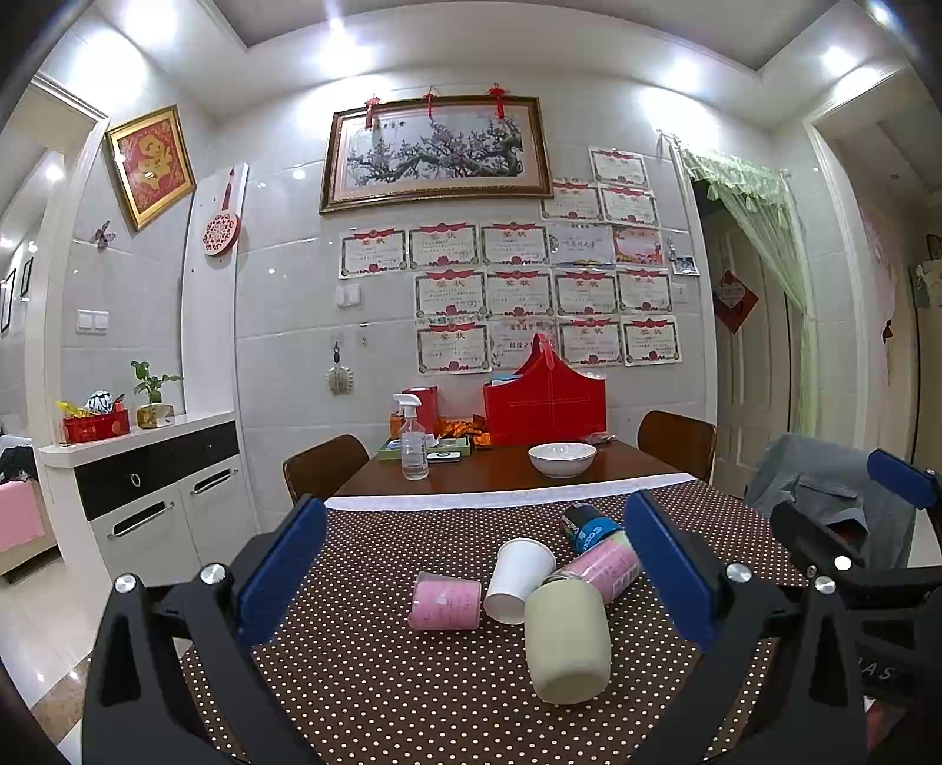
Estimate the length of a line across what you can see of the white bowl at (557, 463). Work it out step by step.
True span ≈ 14.8 cm
Edges: (530, 460), (592, 460)
Apparent span = 592 − 530 = 62 px
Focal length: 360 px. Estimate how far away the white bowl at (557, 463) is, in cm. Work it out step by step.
Distance = focal length × true span / apparent span = 360 × 14.8 / 62 = 85.9 cm
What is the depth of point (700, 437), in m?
0.905
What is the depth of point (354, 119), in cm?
126.2
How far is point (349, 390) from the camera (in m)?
1.386
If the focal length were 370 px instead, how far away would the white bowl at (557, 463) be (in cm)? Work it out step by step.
Distance = focal length × true span / apparent span = 370 × 14.8 / 62 = 88.3 cm
